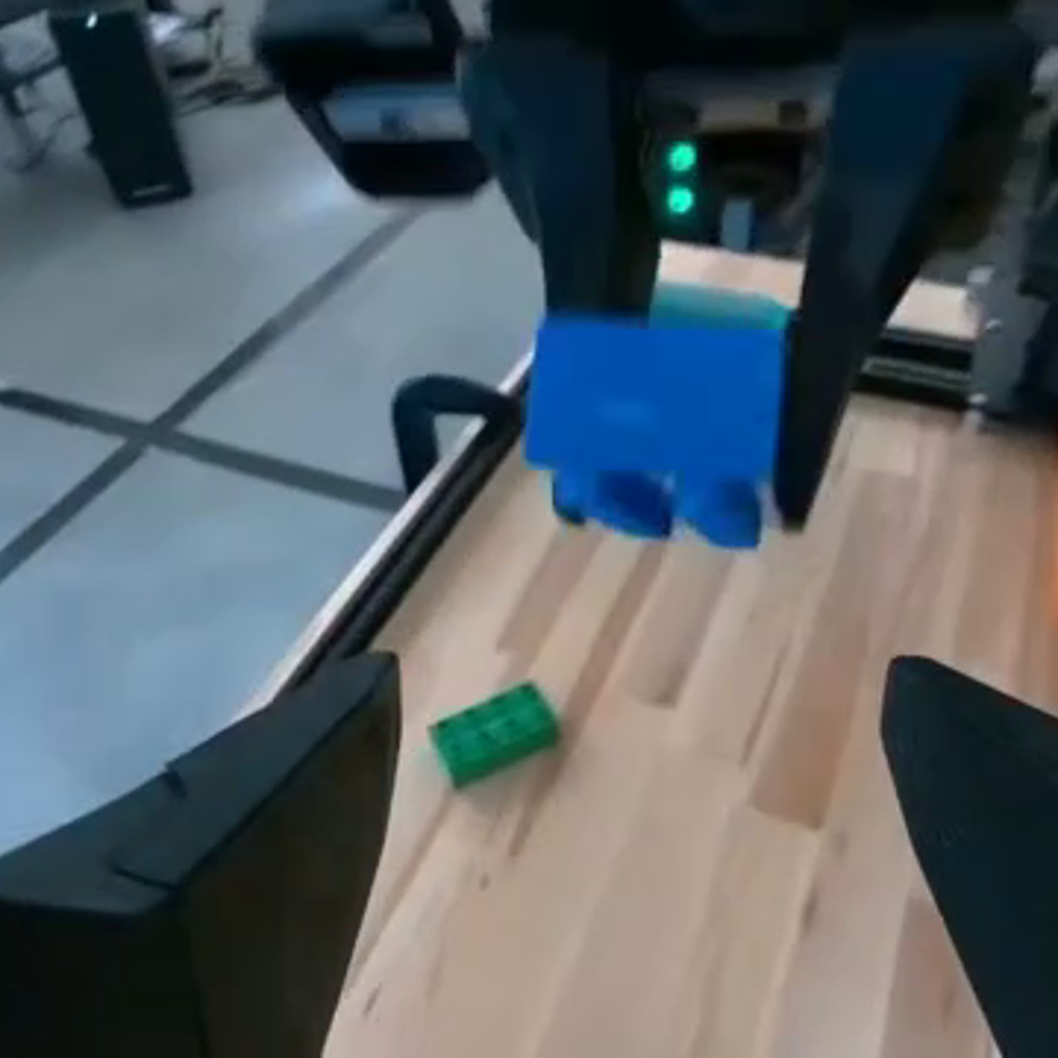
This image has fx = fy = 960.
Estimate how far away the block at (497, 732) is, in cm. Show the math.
True size ≈ 6.3 cm
Edges: (442, 757), (552, 708)
Size in pixels = √((552 − 442)² + (757 − 708)²) = 120 px
Depth = focal length × true size / size in pixels = 960 × 6.3 / 120 = 50.4 cm
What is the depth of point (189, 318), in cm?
269.9
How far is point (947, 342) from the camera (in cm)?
75.9
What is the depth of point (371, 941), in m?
0.443
